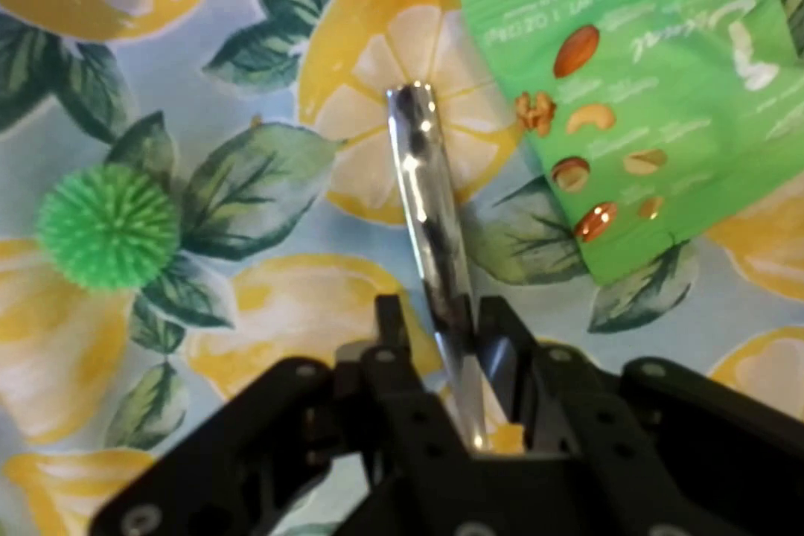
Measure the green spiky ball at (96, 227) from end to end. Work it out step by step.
Actual size ≈ 4.2 cm
Edge pixels: (37, 227), (176, 227)
Size in pixels = 176 - 37 = 139 px
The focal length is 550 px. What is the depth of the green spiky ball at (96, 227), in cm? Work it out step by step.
Depth = focal length * actual size / size in pixels = 550 * 4.2 / 139 = 16.6 cm
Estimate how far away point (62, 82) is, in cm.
16.9
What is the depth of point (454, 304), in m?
0.18
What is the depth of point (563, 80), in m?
0.15
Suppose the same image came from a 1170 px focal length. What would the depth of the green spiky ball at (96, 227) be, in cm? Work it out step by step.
Depth = focal length * actual size / size in pixels = 1170 * 4.2 / 139 = 35.4 cm
